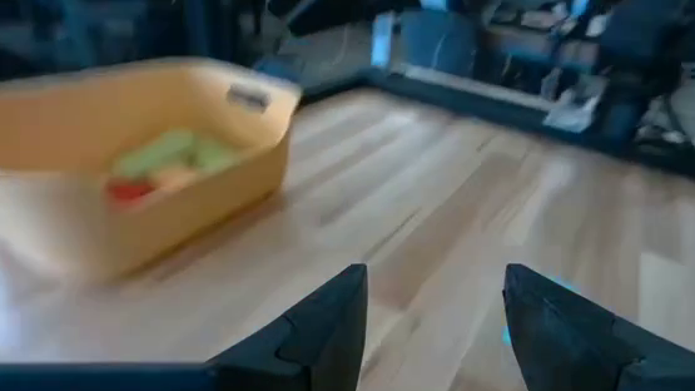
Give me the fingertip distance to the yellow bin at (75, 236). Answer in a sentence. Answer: That's about 20.3 centimeters.
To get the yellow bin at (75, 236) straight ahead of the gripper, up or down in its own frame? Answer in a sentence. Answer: Move the gripper down.
